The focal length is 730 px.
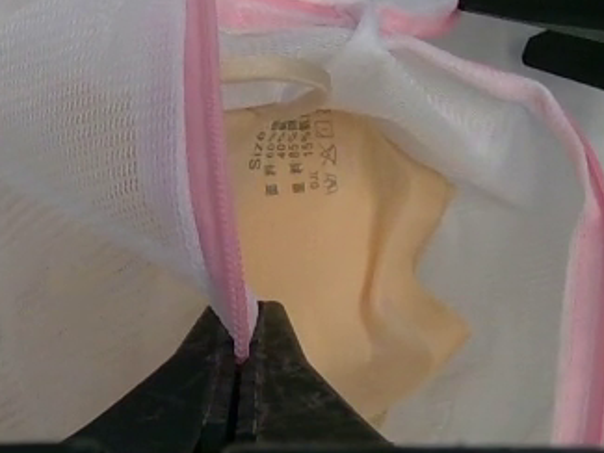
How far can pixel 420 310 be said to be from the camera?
0.722 feet

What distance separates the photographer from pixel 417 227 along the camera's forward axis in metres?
0.22

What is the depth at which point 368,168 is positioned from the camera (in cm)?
21.2

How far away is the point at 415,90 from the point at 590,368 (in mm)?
95

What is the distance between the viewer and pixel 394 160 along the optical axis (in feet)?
0.70

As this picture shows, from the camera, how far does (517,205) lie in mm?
213

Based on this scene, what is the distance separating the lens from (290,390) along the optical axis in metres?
0.09

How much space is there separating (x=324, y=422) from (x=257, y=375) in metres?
0.02

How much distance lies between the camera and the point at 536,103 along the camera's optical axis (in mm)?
202

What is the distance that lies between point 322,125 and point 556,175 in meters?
0.07

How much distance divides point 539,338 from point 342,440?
15.2cm

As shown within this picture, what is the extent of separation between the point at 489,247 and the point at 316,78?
7.6 cm

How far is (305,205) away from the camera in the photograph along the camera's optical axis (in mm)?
207

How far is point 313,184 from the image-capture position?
207 mm

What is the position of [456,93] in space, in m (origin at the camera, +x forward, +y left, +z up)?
(0.201, -0.042, 0.036)

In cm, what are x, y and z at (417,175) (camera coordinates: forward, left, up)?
(21.6, -3.4, 1.5)

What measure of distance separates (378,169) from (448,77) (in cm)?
3.3

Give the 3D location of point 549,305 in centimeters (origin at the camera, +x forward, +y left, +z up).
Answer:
(21.2, -7.1, -2.3)
